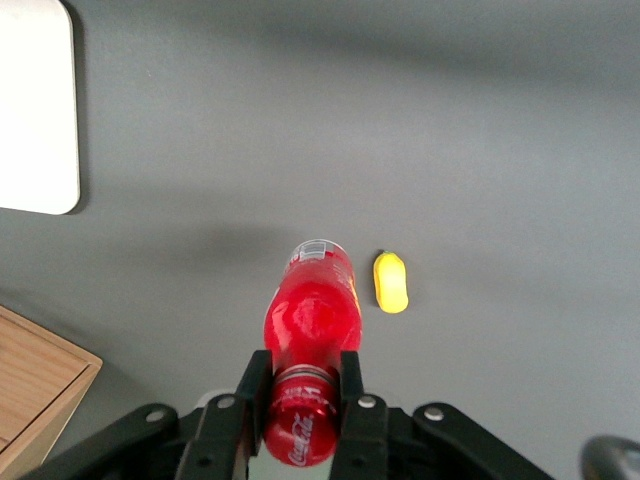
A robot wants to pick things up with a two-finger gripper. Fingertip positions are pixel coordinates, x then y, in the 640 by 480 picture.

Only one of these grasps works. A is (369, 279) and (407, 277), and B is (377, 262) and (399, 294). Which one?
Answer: A

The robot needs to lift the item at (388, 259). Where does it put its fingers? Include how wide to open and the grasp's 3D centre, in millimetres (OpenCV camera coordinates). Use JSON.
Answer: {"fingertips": [[367, 281], [409, 276]], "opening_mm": 59, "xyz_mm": [88, 53, 534]}

